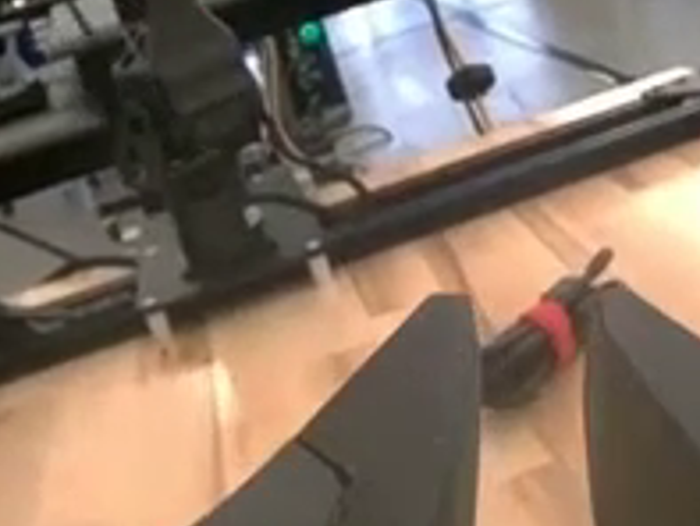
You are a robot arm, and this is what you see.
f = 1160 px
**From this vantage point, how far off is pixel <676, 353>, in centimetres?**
Around 8.9 centimeters

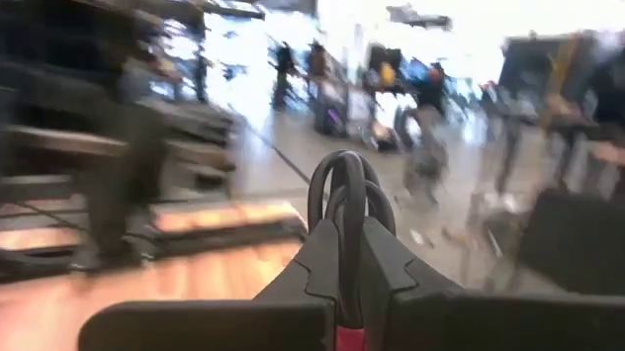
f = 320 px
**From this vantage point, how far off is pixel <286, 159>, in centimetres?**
Around 403.3 centimeters

